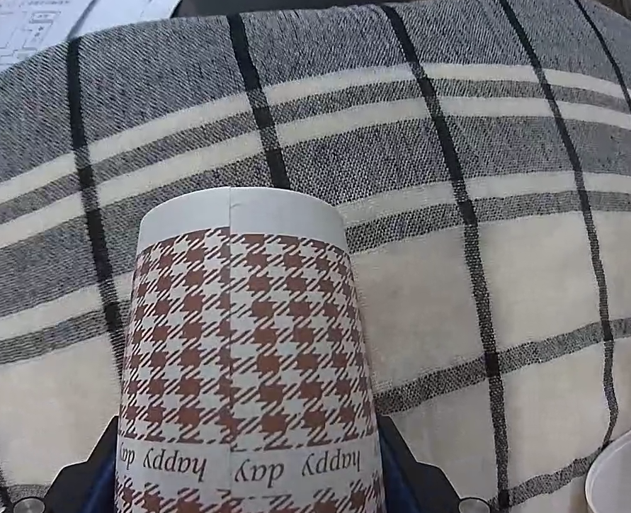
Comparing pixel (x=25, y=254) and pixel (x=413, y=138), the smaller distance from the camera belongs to pixel (x=25, y=254).
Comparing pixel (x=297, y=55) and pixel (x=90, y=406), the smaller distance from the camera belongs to pixel (x=90, y=406).
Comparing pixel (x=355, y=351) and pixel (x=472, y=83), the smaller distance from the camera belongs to pixel (x=355, y=351).
